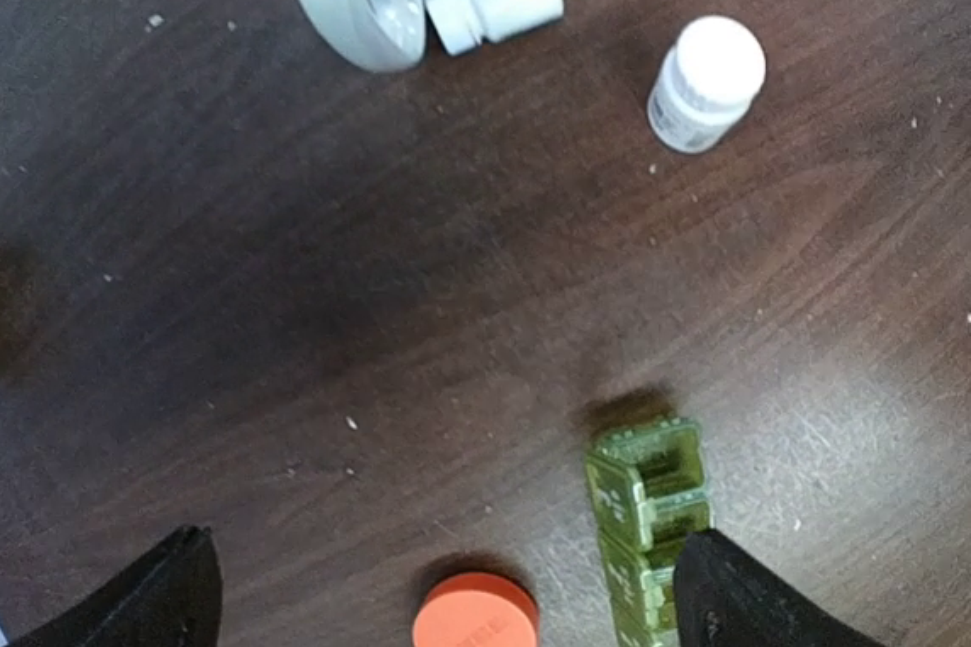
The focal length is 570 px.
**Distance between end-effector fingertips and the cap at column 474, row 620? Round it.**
Roughly 14 centimetres.

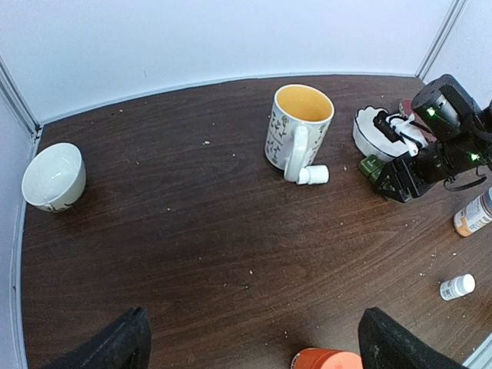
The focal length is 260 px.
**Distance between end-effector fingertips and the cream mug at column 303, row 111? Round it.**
Roughly 37 centimetres.

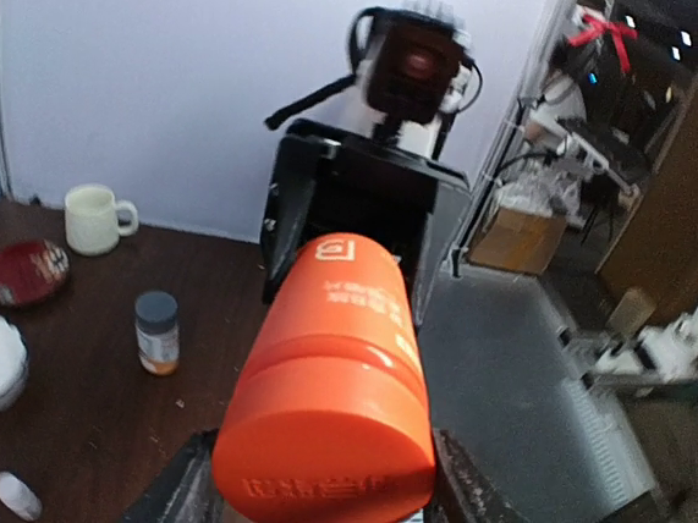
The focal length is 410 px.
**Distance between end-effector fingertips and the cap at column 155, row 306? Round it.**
Roughly 41 centimetres.

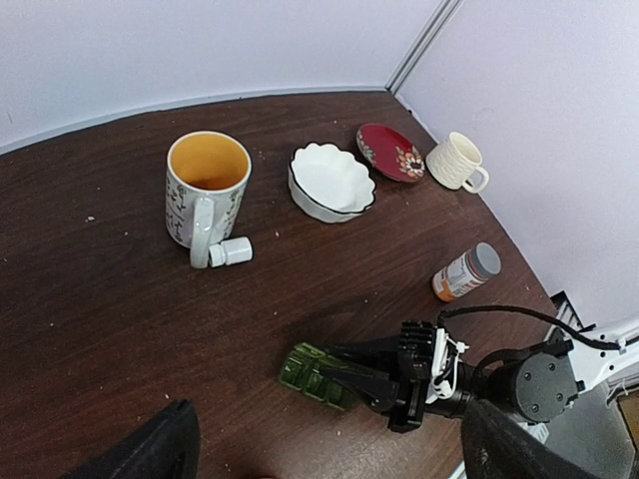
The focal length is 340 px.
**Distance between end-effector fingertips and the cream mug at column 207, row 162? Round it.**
Roughly 34 centimetres.

